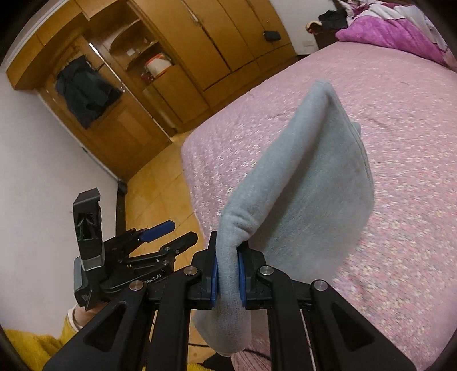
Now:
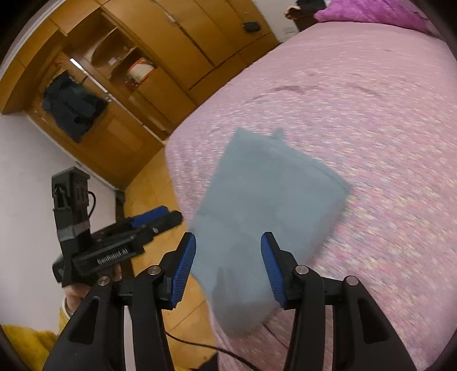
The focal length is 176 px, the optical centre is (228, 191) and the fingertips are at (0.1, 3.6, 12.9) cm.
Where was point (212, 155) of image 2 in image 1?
[234, 164]
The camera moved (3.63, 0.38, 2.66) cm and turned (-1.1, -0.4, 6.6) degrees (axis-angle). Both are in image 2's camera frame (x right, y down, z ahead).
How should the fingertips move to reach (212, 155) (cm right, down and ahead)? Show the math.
Match in image 1: (234, 164)
Lens distortion: small
Corrected for the turn = (234, 164) rotated by (1.1, 0.4, -6.6) degrees = (232, 160)
Shift in x = 232 − 212 = 20 px
Pixels from centre = 232 − 228 = 4 px
Depth = (focal length × move right − pixels from centre × move ahead) / shift = (176 × 3.63 − 4 × 2.66) / 20 = (638.88 − 10.64) / 20 = 628.24 / 20 = 31.4 cm
Right of the camera = (x − centre x) × depth / focal length = (212 − 228) × 31.4 / 176 = -2.9 cm
Down from the camera = (y − centre y) × depth / focal length = (155 − 191) × 31.4 / 176 = -6.4 cm
From the fingertips = (right, down, depth) − fingertips = (-2.9, -6.4, 31.4) − (0.1, 3.6, 12.9) = (-3.0, -10.0, 18.5) cm
Between the fingers? no
